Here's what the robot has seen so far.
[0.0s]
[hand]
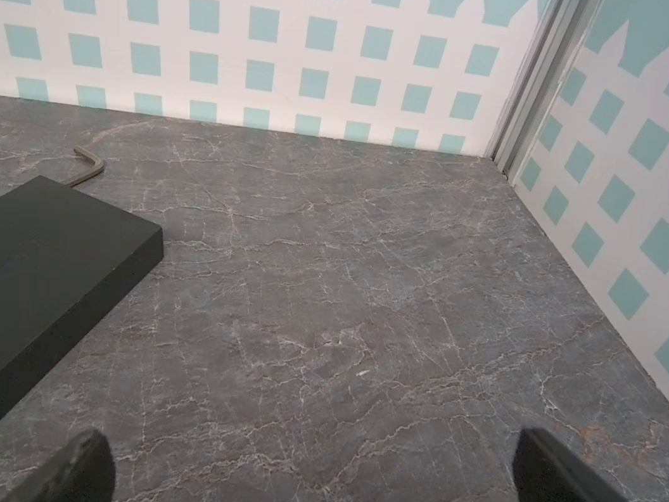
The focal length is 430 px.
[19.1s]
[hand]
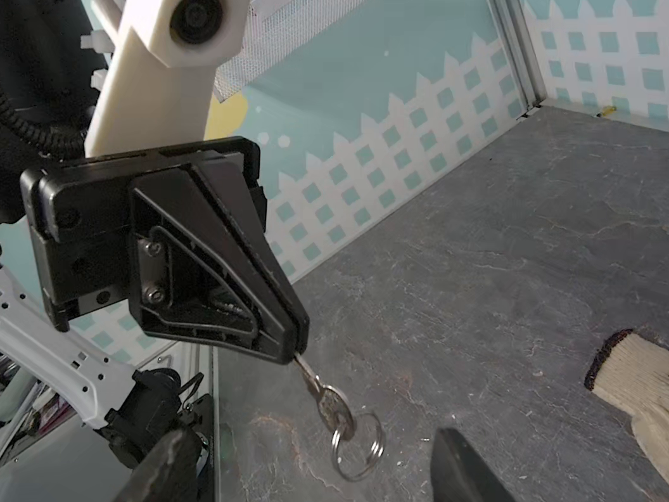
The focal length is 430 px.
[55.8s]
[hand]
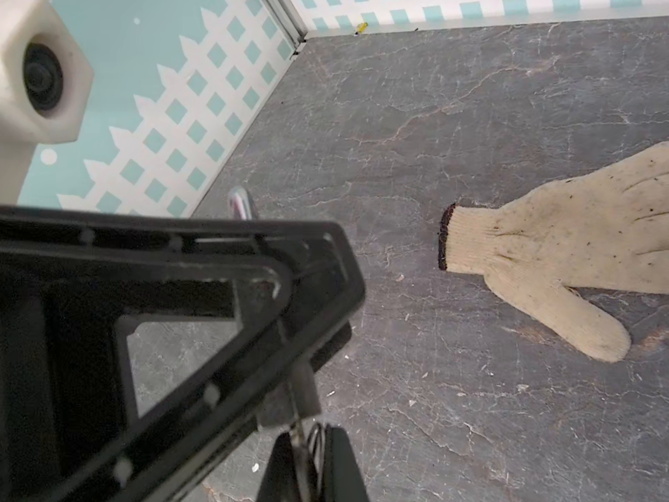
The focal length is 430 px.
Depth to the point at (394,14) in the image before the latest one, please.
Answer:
28 inches.
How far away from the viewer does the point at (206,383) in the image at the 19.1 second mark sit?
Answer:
27 inches.
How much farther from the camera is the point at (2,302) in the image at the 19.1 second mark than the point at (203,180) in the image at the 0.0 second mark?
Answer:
3 inches.
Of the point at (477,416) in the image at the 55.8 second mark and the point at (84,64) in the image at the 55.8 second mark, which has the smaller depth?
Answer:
The point at (84,64) in the image at the 55.8 second mark.
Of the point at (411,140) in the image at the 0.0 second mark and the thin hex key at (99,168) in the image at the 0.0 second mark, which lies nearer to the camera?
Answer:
The thin hex key at (99,168) in the image at the 0.0 second mark.
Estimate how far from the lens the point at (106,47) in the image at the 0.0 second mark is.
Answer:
16 inches.
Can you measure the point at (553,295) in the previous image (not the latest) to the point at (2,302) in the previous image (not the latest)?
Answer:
23 inches.
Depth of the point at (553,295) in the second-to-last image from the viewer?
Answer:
19 inches.
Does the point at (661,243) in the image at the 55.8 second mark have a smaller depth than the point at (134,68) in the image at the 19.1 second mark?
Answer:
Nope.
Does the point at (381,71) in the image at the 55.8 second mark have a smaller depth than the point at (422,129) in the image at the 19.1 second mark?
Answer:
Yep.
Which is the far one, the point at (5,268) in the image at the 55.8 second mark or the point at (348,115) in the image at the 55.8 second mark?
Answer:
The point at (348,115) in the image at the 55.8 second mark.
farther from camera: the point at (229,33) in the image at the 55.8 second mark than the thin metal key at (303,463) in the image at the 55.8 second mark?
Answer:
Yep.
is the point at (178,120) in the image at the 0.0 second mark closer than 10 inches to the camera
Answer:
Nope.
